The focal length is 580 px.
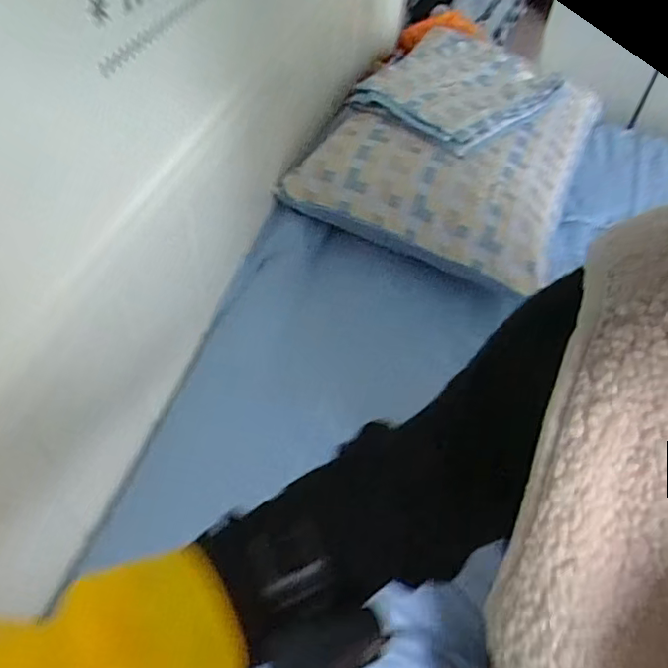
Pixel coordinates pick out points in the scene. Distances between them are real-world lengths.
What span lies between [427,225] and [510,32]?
1.002 m

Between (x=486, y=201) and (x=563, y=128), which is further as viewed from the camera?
(x=563, y=128)

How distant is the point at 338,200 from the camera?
0.876 m

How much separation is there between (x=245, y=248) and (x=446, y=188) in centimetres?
30.2

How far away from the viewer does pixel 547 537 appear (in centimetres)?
21.0

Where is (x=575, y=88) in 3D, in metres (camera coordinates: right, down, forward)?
(0.462, -0.470, 1.102)

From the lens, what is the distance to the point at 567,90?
1075mm

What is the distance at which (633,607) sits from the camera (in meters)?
0.205

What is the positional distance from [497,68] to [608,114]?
0.289m

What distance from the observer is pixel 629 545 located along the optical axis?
20.5cm

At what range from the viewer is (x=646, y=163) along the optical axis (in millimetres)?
1144

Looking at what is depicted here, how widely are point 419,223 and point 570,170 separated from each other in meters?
0.403

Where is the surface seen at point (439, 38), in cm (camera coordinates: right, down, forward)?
(21.4, -60.0, 116.7)

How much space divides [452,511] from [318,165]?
632 mm

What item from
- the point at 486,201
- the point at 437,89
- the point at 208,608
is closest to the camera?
the point at 208,608

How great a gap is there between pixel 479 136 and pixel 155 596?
2.730ft

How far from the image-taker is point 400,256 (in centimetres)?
90.5

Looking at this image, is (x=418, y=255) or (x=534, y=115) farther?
(x=534, y=115)

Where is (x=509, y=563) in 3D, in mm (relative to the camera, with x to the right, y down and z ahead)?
(69, 90, 226)

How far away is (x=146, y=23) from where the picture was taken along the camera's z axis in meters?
0.467

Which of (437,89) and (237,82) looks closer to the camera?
(237,82)

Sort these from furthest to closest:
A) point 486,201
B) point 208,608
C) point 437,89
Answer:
point 437,89 > point 486,201 > point 208,608

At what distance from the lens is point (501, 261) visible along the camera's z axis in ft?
2.670
